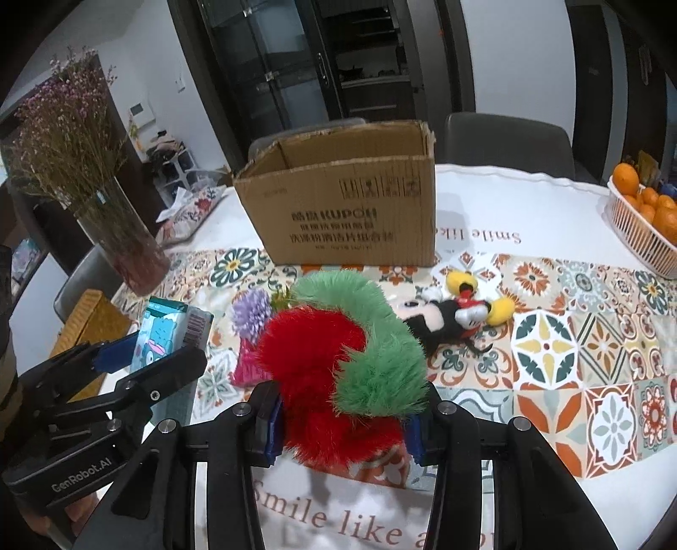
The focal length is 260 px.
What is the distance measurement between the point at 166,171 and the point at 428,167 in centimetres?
195.4

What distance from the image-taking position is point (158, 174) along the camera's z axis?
1.426m

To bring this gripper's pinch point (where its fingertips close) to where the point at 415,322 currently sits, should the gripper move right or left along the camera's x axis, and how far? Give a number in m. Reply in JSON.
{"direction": "right", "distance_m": 0.059}

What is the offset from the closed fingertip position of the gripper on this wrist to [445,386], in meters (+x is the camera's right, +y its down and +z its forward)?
(0.096, 0.053, 0.091)

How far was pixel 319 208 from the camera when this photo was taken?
0.282m

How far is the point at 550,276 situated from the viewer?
0.263 metres

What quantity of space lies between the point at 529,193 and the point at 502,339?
1.138 ft

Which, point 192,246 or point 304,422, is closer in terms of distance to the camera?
point 304,422

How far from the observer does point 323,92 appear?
3.715ft

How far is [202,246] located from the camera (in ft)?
1.641

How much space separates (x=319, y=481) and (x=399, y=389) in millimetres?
183

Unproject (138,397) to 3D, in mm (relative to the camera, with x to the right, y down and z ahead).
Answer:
(-87, 46, 79)

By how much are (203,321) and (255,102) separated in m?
1.727

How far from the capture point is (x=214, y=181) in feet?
4.938

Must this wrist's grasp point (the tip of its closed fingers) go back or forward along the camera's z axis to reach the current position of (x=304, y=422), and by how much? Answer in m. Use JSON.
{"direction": "back", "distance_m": 0.043}

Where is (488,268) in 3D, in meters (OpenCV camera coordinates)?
(0.187, -0.029, 0.298)

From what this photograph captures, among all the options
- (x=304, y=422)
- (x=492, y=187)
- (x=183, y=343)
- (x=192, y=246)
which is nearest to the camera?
(x=304, y=422)

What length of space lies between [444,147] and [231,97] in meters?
1.517

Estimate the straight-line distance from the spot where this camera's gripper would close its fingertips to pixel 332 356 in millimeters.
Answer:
46

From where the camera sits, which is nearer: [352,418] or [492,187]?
[352,418]

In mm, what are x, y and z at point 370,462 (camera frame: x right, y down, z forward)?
(24, 148, 190)

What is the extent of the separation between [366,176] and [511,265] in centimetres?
22.1

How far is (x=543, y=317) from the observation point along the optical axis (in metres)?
0.233

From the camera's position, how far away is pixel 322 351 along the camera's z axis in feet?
0.290

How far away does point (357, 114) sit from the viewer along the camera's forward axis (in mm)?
2710

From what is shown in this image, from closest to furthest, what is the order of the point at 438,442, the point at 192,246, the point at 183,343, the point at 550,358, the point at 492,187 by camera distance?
1. the point at 438,442
2. the point at 183,343
3. the point at 550,358
4. the point at 492,187
5. the point at 192,246

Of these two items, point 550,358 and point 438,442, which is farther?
point 550,358
